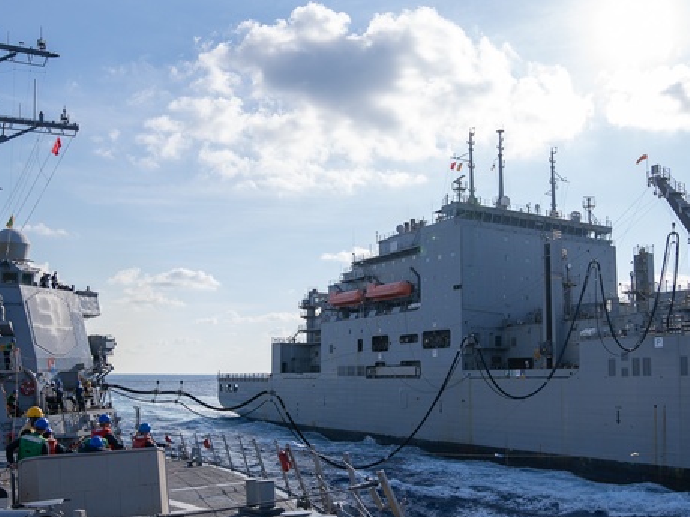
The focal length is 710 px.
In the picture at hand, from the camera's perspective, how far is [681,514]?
61.5 ft

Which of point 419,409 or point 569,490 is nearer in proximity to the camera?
point 569,490

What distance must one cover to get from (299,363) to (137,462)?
41.0 meters

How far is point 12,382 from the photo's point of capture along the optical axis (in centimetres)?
1651

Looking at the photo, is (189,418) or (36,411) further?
(189,418)

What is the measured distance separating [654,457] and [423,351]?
1302cm

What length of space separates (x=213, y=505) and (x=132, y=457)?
1890 millimetres

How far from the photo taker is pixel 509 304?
111ft

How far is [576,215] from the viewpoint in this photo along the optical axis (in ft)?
126

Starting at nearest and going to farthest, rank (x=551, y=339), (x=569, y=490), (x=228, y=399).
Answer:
(x=569, y=490) < (x=551, y=339) < (x=228, y=399)

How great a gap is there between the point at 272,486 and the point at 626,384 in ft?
59.0

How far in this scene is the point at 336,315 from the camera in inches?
1687

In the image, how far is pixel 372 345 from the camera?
38365 mm

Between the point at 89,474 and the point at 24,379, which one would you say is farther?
the point at 24,379

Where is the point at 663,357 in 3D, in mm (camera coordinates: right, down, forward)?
(10572, 3314, 22995)

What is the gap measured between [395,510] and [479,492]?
18387 mm

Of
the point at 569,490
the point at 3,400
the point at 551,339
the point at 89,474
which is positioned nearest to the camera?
the point at 89,474

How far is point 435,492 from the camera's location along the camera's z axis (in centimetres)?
2291

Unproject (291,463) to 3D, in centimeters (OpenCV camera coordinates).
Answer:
(-83, 326, 1102)

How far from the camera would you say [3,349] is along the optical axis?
54.2 feet

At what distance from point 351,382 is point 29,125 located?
68.9 feet

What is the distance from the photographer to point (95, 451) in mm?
8673

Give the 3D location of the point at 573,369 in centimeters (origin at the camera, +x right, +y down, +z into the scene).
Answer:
(874, 427, 2654)
